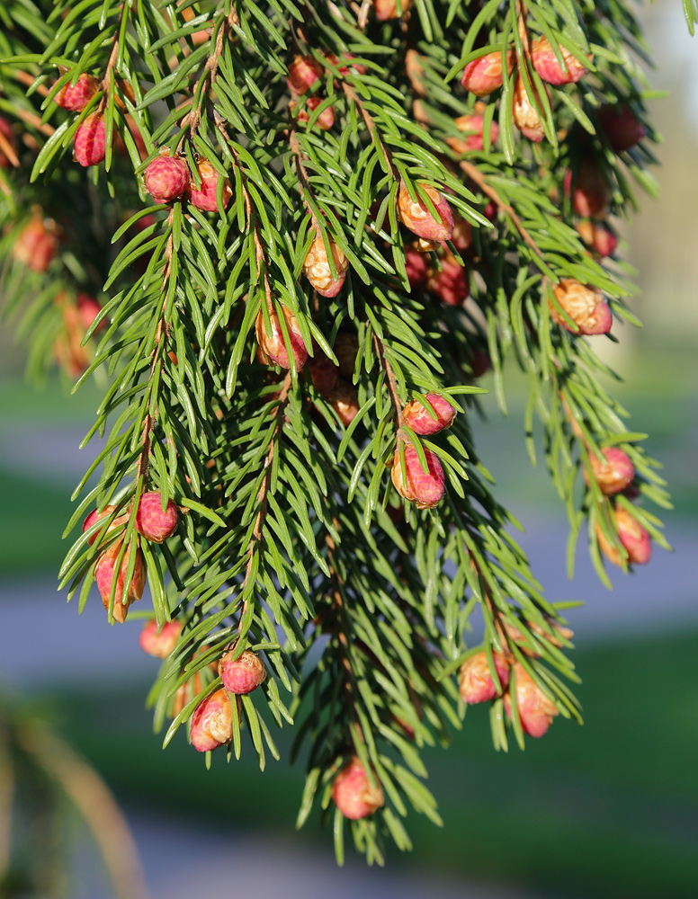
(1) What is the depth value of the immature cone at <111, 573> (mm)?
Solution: 268
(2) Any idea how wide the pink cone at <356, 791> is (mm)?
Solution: 12
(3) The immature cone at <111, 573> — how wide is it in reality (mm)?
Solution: 10
